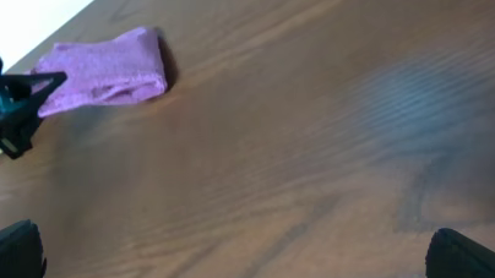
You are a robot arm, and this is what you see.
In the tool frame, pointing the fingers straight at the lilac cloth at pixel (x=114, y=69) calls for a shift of 14.2 cm to the left and 8.0 cm down.
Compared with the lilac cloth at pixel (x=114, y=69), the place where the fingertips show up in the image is lower.
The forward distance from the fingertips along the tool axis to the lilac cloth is 37.8 cm.
